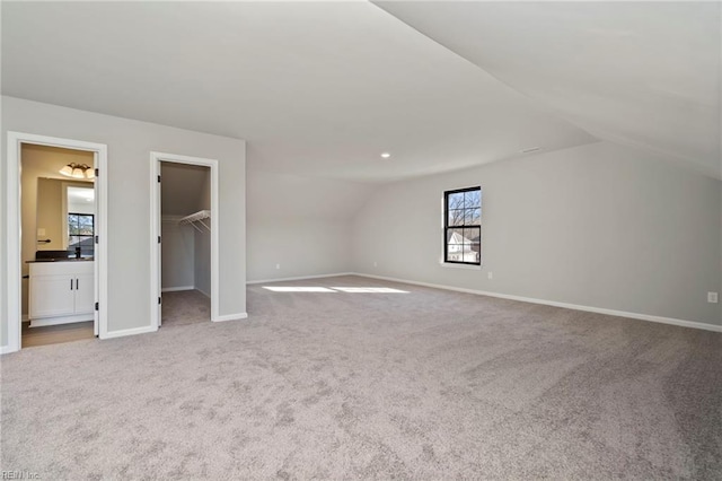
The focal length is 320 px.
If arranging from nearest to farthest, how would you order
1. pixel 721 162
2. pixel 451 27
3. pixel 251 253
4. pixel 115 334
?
pixel 451 27
pixel 721 162
pixel 115 334
pixel 251 253

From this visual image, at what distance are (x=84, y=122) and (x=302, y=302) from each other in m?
3.54

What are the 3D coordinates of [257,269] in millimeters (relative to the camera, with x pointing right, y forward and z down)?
(-2426, 7582, 676)

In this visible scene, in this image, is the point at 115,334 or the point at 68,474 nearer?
the point at 68,474

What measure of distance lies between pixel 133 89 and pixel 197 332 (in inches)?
97.7

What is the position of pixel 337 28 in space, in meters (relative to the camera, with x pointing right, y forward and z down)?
(-0.14, 1.95, -1.28)

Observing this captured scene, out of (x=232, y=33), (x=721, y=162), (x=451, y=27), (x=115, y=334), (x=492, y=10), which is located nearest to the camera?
(x=492, y=10)

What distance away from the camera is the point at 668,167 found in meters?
3.97

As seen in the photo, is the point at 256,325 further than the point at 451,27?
Yes

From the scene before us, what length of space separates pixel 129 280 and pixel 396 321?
312cm

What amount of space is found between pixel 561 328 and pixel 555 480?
2.77 metres

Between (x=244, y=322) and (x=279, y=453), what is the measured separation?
2667 mm

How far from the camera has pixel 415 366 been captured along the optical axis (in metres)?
2.68

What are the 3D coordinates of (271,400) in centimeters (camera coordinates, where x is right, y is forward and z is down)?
(-59, 212, 105)

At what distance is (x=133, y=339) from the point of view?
3.39 m

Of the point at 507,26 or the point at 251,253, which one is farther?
the point at 251,253

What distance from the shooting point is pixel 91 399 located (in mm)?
2141

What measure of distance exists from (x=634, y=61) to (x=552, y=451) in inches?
70.8

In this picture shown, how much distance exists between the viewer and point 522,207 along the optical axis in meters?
5.36

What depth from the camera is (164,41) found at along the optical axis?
209 centimetres

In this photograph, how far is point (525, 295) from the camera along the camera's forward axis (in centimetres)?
532

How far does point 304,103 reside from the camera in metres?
3.12

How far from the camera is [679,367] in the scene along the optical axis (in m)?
2.62
